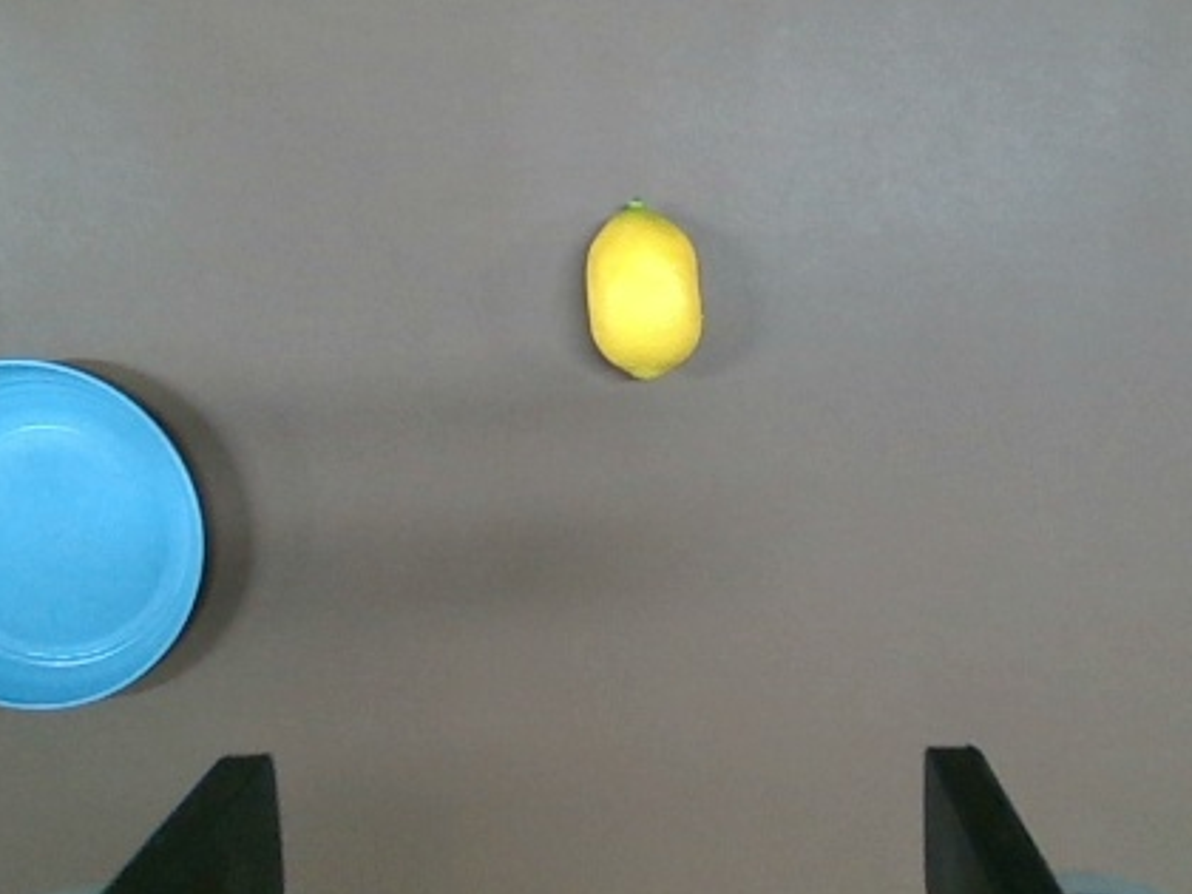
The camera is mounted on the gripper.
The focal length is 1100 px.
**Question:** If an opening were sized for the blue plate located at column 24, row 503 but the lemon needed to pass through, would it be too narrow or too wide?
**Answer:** too wide

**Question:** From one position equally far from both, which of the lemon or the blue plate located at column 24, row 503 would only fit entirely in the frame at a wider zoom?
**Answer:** the blue plate

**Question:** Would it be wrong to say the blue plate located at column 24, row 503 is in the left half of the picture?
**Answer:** no

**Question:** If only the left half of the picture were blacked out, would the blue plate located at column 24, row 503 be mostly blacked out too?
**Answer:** yes

